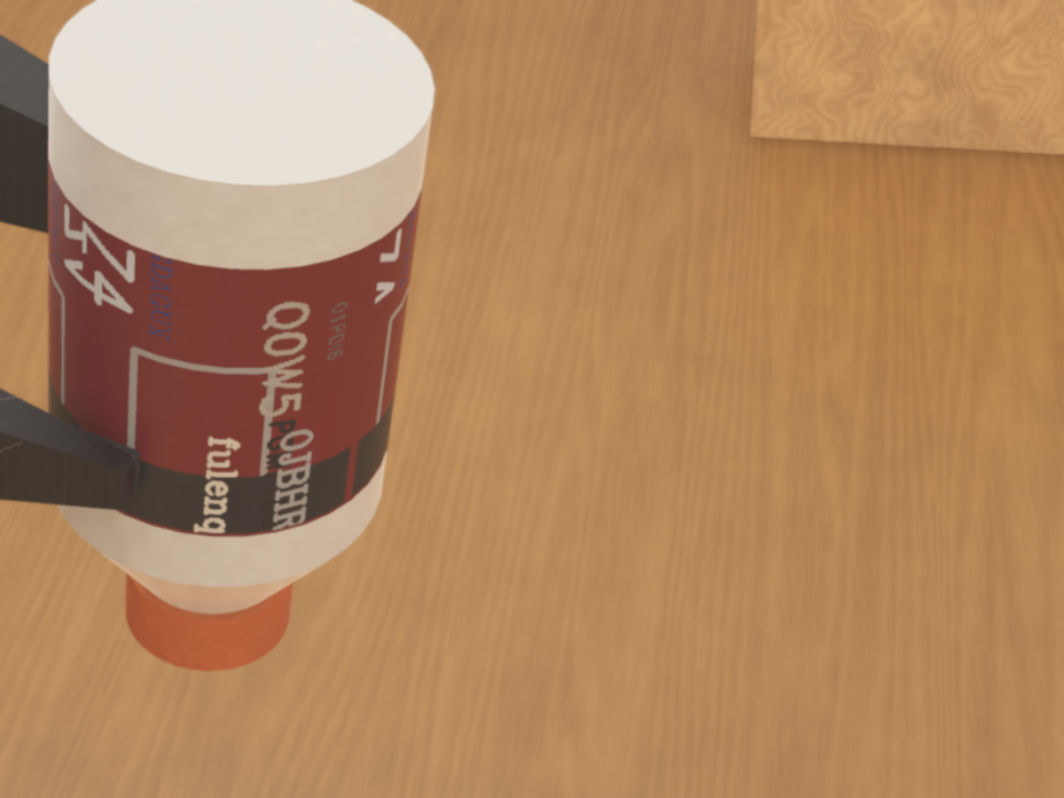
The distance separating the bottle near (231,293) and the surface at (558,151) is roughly 157.2 centimetres.
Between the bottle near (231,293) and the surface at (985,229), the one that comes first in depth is the bottle near (231,293).
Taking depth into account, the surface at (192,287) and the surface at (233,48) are 4.0 centimetres apart.
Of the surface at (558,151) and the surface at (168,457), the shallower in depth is the surface at (168,457).
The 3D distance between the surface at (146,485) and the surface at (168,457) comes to 0.8 centimetres.
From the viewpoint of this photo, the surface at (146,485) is 35.2 centimetres away.
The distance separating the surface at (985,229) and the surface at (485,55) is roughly 49.6 centimetres.
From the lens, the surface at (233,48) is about 33.9 centimetres away.
